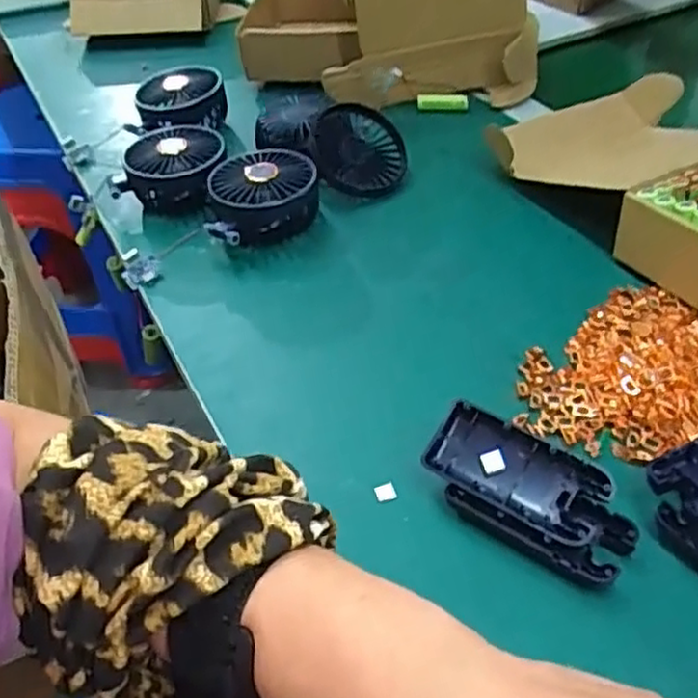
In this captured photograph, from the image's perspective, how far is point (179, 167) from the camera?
0.618 m

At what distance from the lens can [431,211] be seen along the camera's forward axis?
0.599 m

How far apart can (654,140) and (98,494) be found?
1.869 feet

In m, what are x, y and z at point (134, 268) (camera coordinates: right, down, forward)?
(-0.168, -0.063, 0.570)

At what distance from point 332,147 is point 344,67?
15.0cm

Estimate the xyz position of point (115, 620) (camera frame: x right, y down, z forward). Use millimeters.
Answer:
(-80, 93, 242)

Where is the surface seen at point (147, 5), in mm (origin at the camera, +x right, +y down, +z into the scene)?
(-256, -436, 945)

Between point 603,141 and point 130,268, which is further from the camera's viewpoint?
point 603,141

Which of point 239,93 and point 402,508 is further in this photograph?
point 239,93

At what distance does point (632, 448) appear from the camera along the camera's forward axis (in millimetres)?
416

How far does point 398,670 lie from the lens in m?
0.222

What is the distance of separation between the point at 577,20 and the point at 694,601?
720 millimetres

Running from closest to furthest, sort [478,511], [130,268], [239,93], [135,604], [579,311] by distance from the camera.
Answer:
[135,604] → [478,511] → [579,311] → [130,268] → [239,93]

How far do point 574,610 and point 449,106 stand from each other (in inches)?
21.01

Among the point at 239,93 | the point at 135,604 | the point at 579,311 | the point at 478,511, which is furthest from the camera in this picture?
the point at 239,93

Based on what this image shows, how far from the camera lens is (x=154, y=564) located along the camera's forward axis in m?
0.239

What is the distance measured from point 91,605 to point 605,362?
341 millimetres

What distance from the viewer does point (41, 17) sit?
1.025 m

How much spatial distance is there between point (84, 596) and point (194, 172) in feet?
1.418

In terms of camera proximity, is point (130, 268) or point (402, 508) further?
point (130, 268)

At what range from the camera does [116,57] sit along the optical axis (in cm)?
91.1

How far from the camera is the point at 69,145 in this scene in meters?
0.711

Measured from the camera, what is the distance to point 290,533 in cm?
25.4
